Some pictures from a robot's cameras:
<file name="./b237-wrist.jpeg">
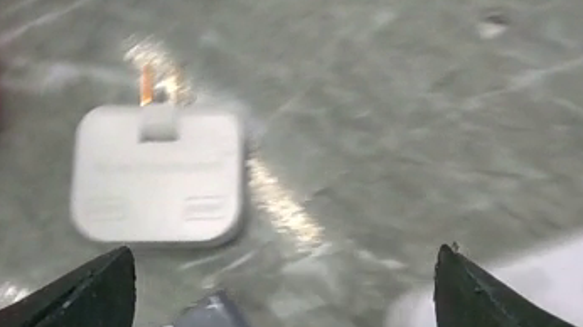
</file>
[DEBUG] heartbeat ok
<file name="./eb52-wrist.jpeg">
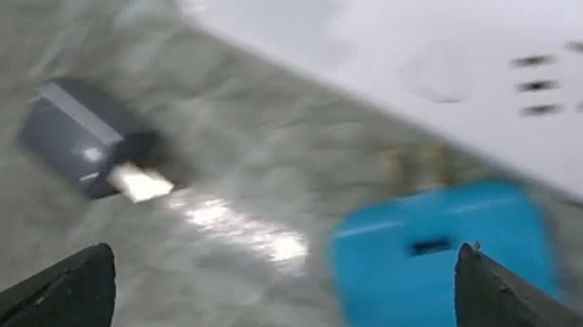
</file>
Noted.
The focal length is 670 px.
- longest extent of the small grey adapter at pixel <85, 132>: 52 mm.
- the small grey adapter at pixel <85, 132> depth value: 211 mm.
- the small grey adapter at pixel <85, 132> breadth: 32 mm.
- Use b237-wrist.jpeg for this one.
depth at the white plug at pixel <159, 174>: 254 mm.
